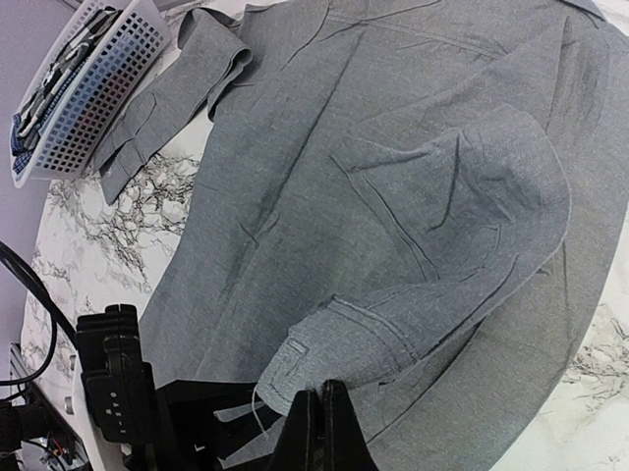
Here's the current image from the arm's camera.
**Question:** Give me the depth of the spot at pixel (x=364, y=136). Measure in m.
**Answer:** I'd say 0.274 meters.

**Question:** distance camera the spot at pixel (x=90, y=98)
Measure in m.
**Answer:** 0.373 meters.

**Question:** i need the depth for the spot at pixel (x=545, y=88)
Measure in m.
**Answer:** Roughly 0.205 meters from the viewpoint.

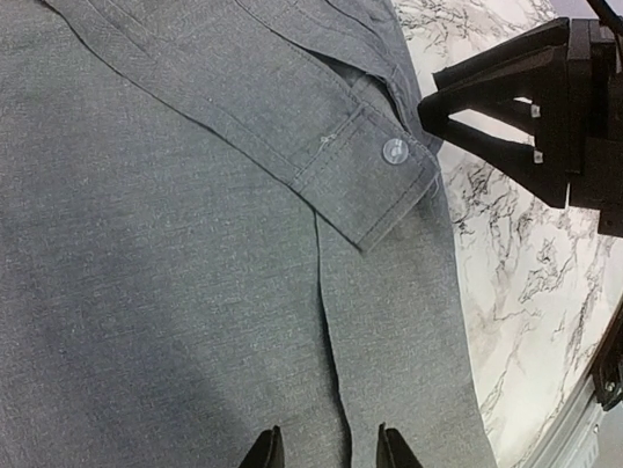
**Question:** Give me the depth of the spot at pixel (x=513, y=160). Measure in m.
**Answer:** I'd say 0.156 meters.

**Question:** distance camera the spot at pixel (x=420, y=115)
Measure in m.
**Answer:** 0.182 meters.

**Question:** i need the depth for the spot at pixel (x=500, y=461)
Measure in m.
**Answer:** Roughly 0.224 meters from the viewpoint.

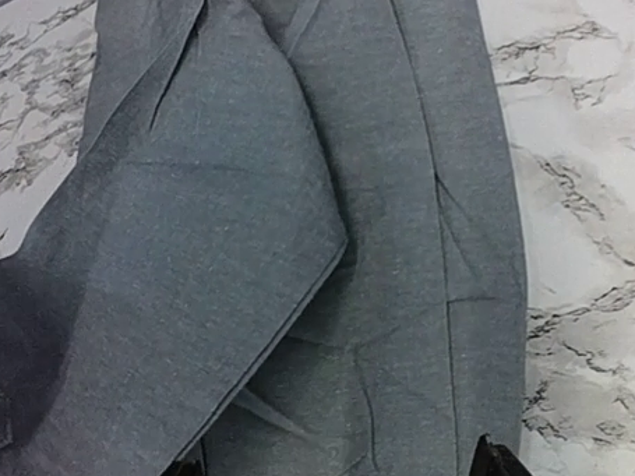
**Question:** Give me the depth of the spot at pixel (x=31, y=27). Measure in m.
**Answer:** I'd say 0.386 meters.

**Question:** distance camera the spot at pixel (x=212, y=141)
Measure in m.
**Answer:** 0.249 meters.

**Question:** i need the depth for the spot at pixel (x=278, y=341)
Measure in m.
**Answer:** Roughly 0.215 meters from the viewpoint.

